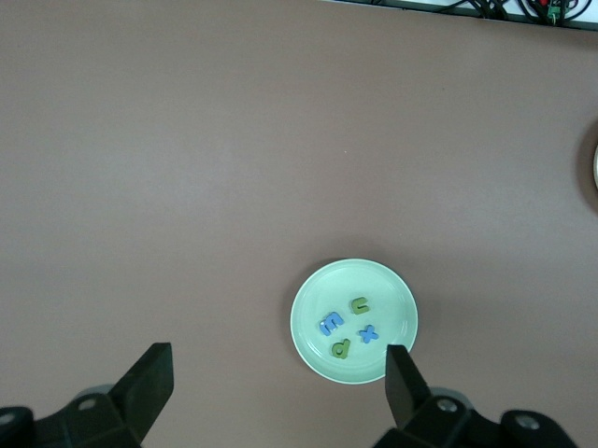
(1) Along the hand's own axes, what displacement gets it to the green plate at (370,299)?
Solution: right: 0.121 m, down: 0.091 m, forward: 0.419 m
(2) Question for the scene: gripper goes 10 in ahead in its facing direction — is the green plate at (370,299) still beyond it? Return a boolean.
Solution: true
